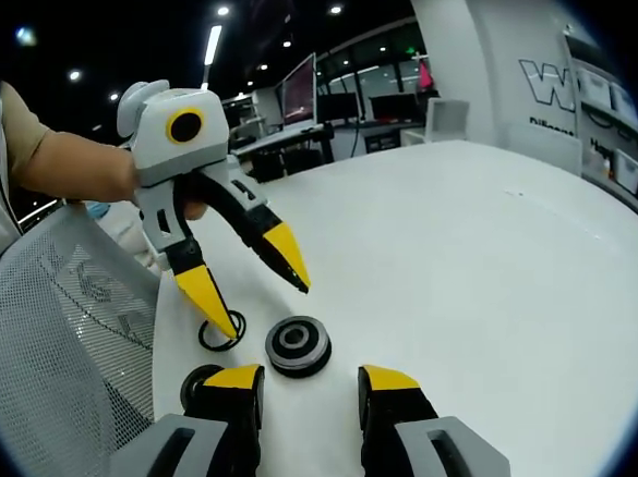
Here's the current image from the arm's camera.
1. How far back from the lens is point (484, 371)? Answer in a sentence.
Measured from the camera, point (484, 371) is 101 mm away.
2. does point (372, 68) sit further than 4000 mm away from the lens
True or false?
false
3. Please report the distance between the lens and point (364, 259). Answer in a sentence.
The distance from the camera to point (364, 259) comes out to 230 mm.
